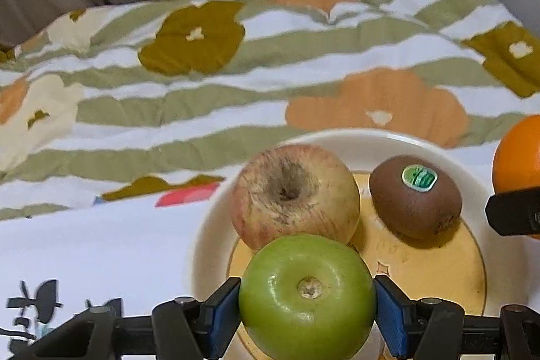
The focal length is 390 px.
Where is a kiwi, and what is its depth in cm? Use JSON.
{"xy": [417, 199], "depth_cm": 21.9}
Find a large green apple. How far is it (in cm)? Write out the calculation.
Location: (307, 292)
Endpoints: (239, 292), (375, 312)
Size in pixels = √((375 − 239)² + (312 − 292)²) = 137 px
Actual size ≈ 4.6 cm
Distance from the camera = focal length × actual size / size in pixels = 390 × 4.6 / 137 = 13.1 cm
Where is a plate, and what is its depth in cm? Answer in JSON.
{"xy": [474, 267], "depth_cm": 22.3}
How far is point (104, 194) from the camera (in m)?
0.557
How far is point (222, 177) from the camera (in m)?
0.546
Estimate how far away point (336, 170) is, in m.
0.208
